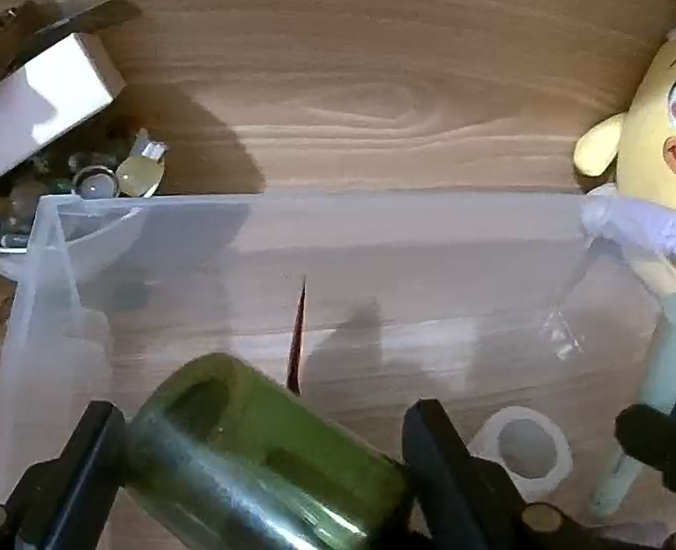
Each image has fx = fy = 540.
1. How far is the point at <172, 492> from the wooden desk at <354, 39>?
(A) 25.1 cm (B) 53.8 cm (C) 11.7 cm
(A)
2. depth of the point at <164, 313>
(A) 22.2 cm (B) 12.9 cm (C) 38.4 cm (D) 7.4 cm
(A)
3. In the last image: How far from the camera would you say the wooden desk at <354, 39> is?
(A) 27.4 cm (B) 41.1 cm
(A)
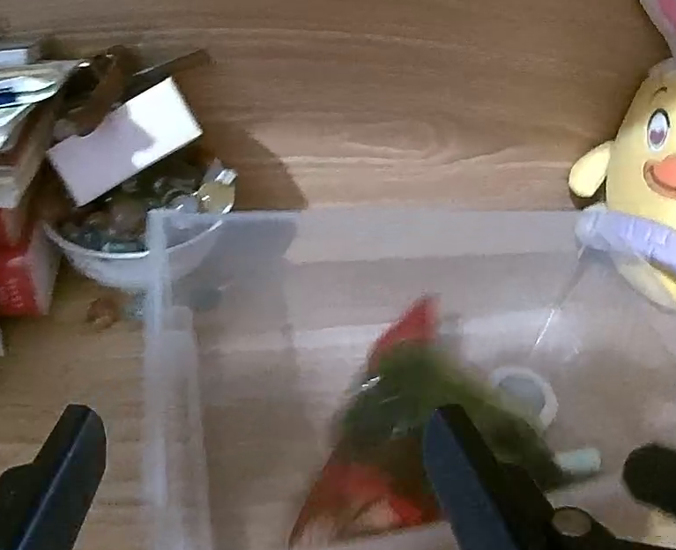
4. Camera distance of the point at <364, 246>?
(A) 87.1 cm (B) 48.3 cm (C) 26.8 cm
(C)
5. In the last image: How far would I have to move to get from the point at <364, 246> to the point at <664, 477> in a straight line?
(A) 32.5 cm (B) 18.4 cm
(B)
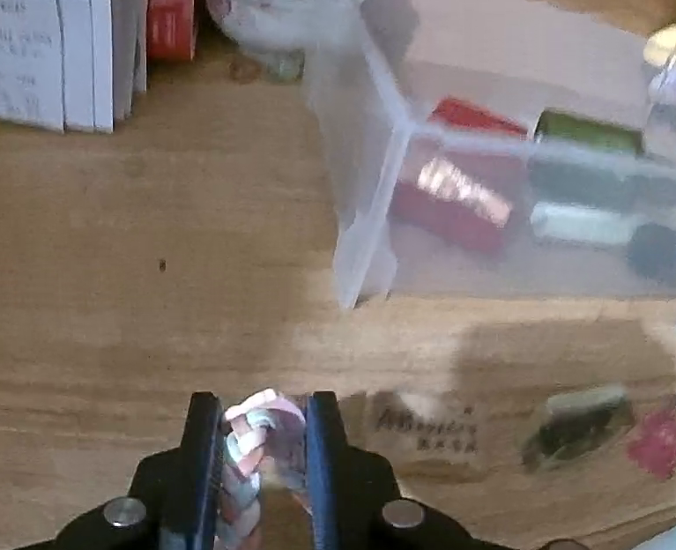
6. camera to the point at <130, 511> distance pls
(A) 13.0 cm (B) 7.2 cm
(B)
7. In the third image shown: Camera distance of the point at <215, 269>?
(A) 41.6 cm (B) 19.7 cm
(B)
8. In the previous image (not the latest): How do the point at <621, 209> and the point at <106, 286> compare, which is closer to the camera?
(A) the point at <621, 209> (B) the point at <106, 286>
(B)
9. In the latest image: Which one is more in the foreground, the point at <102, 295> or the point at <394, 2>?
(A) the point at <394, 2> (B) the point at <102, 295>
(B)
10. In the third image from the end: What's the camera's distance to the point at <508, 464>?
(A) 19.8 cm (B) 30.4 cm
(A)
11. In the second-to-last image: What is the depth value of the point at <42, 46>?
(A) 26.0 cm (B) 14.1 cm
(A)
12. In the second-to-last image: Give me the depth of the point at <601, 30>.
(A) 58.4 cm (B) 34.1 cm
(B)
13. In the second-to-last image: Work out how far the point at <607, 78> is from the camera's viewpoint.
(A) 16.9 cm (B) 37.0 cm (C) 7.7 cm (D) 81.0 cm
(B)
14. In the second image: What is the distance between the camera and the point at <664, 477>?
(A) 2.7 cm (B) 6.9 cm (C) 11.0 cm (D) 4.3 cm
(C)
